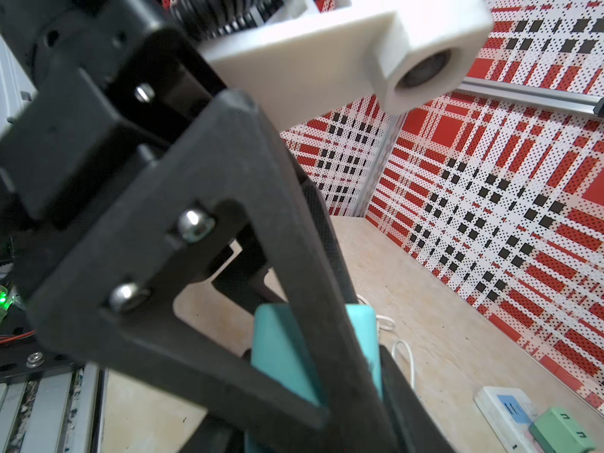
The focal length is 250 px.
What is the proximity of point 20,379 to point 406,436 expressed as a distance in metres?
0.333

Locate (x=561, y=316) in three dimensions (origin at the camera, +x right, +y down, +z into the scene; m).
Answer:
(0.555, 0.180, 0.531)

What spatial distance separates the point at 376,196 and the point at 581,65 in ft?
1.809

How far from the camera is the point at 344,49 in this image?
0.268 feet

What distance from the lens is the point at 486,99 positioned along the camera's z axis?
2.048ft

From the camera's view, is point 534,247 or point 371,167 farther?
point 371,167

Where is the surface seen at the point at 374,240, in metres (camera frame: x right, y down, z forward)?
(0.224, 0.040, 0.772)

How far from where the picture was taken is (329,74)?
0.090m

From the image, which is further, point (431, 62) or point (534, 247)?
point (534, 247)

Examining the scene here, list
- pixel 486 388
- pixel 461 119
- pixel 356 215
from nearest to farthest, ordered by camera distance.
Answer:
pixel 486 388 → pixel 461 119 → pixel 356 215

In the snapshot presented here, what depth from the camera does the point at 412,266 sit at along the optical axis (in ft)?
2.301

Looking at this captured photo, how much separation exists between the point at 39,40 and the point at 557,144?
775 millimetres

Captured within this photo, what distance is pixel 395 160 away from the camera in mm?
850

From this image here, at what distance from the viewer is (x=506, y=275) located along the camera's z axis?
2.007 feet

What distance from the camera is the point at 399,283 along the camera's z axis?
0.601m

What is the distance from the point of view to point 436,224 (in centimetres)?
75.0

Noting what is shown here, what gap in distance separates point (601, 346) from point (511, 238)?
0.782 ft

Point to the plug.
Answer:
[278, 352]
